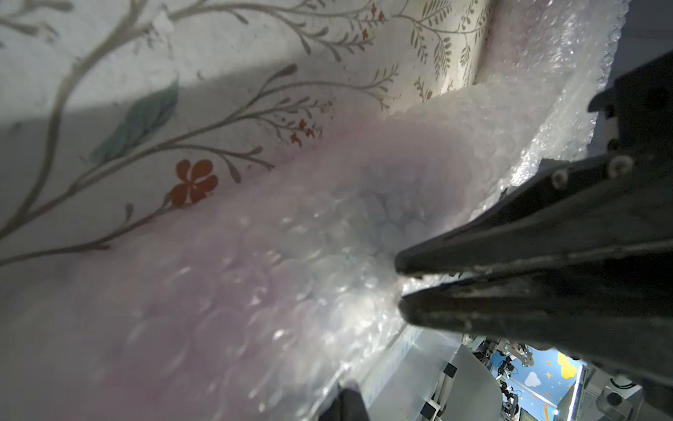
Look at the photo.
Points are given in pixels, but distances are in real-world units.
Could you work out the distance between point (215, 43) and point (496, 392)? Roughly 1427 mm
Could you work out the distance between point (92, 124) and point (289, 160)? Roughly 63 mm
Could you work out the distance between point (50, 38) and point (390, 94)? Roughly 134 mm
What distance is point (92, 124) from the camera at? Roughly 72 mm
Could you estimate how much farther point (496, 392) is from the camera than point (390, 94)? Roughly 974 mm
